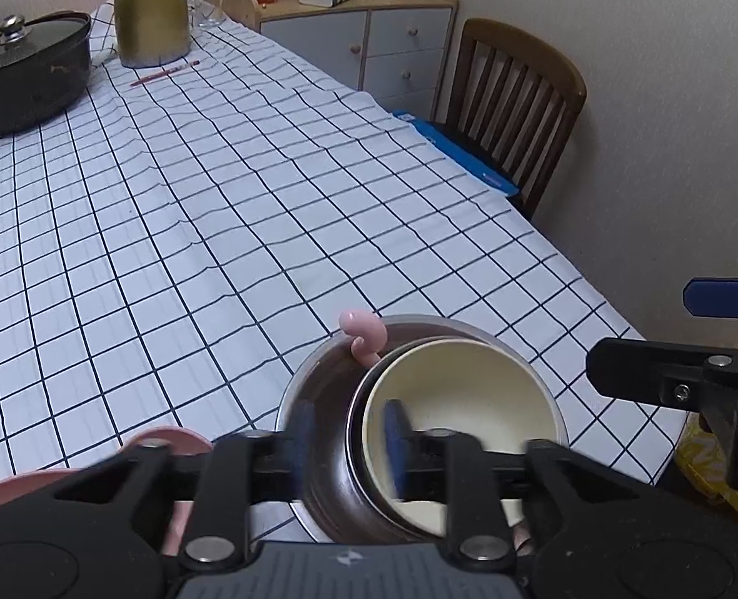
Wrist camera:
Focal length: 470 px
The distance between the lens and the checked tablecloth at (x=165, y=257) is 0.410 m.
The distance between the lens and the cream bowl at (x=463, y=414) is 0.277 m.
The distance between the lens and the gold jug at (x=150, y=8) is 0.616 m.
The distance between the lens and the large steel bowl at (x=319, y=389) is 0.296 m.
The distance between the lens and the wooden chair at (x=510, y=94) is 1.077 m.
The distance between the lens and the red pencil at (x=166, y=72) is 0.671 m.
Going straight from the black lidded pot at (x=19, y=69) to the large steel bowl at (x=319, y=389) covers 0.612 m.
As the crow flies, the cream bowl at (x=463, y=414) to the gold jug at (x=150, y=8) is 0.784 m.
